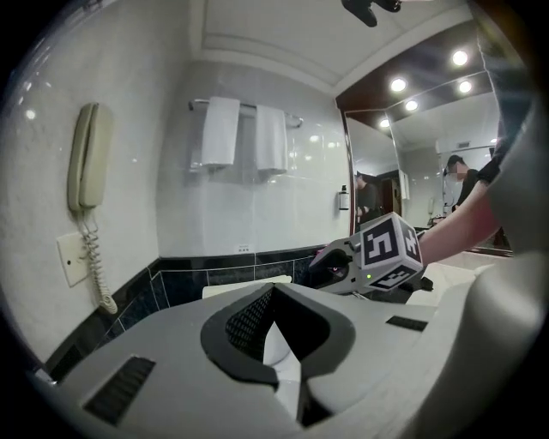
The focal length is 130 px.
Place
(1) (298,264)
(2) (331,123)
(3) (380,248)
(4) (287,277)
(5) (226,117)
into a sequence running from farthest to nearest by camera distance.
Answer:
(2) (331,123) > (1) (298,264) > (4) (287,277) > (5) (226,117) > (3) (380,248)

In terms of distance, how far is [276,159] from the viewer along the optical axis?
536 mm

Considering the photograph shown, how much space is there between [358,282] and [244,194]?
55.2 cm

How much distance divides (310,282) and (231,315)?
0.842m

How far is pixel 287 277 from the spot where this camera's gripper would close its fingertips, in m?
0.607

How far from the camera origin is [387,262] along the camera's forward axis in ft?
0.374

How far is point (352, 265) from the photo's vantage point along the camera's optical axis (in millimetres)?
186

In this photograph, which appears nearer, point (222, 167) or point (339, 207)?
point (222, 167)

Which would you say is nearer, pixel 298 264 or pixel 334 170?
pixel 298 264

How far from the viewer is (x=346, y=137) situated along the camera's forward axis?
0.838 m

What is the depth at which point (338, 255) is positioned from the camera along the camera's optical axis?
22.5 centimetres

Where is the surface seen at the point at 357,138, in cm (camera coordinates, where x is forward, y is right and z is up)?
(84.3, 67.7, 64.7)

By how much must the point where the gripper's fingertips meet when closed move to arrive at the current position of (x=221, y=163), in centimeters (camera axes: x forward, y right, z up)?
(35.3, -20.8, 26.8)

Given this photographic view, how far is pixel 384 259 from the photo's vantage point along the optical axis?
119 mm

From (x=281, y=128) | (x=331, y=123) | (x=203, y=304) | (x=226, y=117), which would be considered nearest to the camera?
(x=203, y=304)

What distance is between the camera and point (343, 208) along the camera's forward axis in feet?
2.527

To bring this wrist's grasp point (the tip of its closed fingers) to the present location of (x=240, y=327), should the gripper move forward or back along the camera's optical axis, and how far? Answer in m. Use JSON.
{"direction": "back", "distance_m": 0.048}

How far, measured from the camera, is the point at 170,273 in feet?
1.597

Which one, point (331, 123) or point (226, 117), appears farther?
point (331, 123)

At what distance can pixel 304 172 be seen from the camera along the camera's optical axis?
71.4 cm

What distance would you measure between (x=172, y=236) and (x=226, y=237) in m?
0.244

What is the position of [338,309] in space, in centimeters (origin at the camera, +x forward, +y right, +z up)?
(6.1, 3.8, -5.3)

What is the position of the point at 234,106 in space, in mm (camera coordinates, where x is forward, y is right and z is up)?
(476, -178, 516)

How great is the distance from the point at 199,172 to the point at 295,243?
0.602 metres

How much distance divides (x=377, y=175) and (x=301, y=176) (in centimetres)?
69.9

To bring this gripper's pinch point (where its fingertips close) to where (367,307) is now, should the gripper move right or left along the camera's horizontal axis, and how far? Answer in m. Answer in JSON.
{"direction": "right", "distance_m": 0.048}

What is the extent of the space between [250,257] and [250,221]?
18.0 cm
